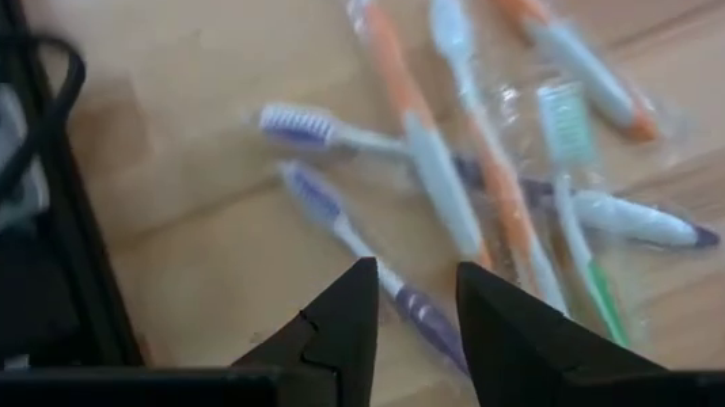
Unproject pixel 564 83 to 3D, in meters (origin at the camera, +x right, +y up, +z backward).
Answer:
(0.082, 0.049, -0.176)

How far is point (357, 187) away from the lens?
7.13 inches

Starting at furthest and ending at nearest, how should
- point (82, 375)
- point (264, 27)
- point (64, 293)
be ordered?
point (264, 27) > point (64, 293) > point (82, 375)

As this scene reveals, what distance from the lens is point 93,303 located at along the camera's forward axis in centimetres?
17.5

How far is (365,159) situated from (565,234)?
0.279ft

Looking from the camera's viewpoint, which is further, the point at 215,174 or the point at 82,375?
the point at 215,174

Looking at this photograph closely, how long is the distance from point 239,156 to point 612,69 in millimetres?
158

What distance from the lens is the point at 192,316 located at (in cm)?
18.5

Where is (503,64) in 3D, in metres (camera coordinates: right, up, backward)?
(0.058, 0.057, -0.179)

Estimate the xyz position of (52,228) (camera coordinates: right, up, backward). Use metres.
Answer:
(-0.120, -0.010, -0.174)

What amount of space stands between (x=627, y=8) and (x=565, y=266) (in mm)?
109

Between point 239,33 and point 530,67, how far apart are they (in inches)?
4.86

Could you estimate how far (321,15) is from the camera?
0.611ft

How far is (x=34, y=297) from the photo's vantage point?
15.2cm

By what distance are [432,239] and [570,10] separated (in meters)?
0.11

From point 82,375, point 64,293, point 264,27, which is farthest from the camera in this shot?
point 264,27

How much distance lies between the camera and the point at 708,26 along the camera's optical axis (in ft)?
0.56

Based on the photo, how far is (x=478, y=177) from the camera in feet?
0.58

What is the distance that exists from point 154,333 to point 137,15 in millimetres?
138

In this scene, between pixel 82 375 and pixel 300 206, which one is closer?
pixel 82 375

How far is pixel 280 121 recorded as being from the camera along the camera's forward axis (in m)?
0.18

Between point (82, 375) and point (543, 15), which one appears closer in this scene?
point (82, 375)

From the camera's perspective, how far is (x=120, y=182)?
0.626ft
